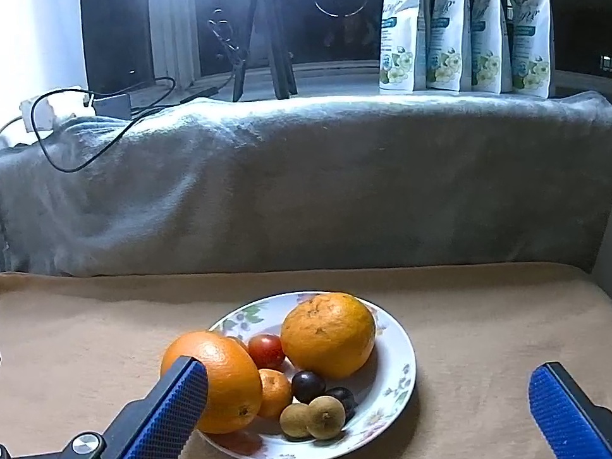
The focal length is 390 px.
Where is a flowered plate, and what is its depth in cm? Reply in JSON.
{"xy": [395, 397], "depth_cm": 25.7}
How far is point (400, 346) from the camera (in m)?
0.299
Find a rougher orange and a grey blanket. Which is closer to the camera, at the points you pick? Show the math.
Rougher orange: pixel (329, 334), depth ≈ 27.3 cm
Grey blanket: pixel (300, 182), depth ≈ 36.8 cm
Depths: 27.3 < 36.8
Closer: rougher orange
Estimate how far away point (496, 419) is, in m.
0.258
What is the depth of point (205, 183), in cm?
35.9
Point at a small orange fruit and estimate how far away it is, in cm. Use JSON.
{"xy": [275, 392], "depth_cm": 26.0}
